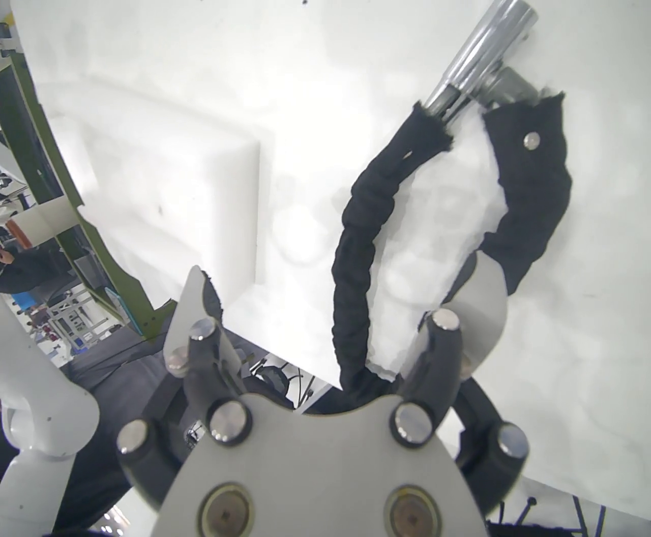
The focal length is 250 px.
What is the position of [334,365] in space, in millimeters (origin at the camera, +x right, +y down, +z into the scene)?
(12, 118, 270)

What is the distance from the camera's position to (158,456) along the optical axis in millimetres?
62

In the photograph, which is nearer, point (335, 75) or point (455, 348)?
point (455, 348)

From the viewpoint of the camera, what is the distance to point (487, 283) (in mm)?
90

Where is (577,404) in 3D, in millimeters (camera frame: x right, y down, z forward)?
(174, 99, 152)

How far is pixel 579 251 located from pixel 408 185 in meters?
0.093

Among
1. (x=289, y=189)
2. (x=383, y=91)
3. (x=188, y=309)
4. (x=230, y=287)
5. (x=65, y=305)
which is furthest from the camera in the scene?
(x=65, y=305)

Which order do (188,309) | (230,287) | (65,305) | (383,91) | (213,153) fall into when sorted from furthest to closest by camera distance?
(65,305), (230,287), (213,153), (383,91), (188,309)

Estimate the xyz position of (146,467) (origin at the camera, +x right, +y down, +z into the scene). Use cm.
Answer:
(-4.6, 5.4, 5.9)

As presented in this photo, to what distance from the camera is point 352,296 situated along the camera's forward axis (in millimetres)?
177

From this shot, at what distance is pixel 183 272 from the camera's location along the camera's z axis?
0.249 metres

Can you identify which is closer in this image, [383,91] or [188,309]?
[188,309]

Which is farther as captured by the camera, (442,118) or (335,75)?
(335,75)

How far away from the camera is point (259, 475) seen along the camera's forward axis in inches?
1.92

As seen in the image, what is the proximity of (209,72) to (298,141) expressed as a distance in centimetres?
8.3

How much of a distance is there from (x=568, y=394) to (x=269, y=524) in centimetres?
21.3

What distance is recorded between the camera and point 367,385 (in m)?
0.223

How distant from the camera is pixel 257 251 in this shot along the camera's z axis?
23.3cm

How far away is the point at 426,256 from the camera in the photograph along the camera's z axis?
15.6cm

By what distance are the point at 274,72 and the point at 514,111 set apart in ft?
0.423

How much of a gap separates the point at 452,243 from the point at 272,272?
160 mm

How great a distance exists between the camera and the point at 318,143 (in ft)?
0.496

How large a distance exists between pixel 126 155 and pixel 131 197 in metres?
0.052
